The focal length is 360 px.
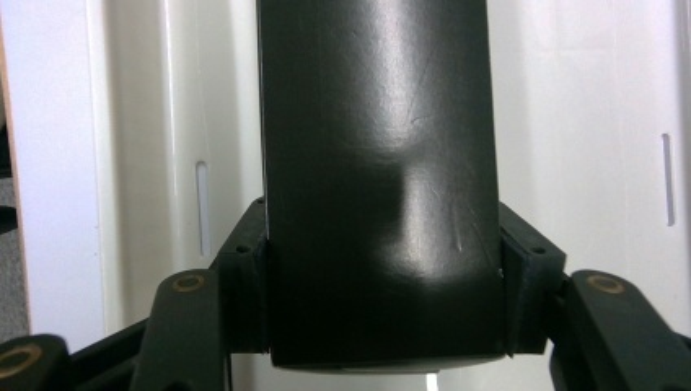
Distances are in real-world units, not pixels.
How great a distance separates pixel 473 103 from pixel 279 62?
0.144 ft

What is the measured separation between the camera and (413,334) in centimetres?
7.7

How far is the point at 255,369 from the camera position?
0.118 m

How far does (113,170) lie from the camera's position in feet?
0.423

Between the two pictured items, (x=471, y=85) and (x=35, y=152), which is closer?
(x=471, y=85)

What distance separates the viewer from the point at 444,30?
0.258 feet

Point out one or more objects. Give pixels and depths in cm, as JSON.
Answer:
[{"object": "long black box", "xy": [378, 178], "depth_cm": 7.8}]

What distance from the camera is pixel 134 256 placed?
5.12 inches

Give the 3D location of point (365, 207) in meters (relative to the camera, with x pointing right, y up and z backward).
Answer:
(0.005, -0.003, -0.078)

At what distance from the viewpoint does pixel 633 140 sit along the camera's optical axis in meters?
0.134

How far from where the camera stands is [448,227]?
0.256ft

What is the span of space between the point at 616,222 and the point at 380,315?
0.112 m

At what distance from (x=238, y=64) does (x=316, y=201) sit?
0.080 m

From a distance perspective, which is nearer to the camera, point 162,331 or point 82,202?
point 162,331

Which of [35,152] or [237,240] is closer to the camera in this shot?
[237,240]

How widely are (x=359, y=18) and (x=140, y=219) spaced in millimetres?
106

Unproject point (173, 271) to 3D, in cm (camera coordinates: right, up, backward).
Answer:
(-6.4, -2.9, -13.2)

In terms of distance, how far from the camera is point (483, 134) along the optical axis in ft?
0.259
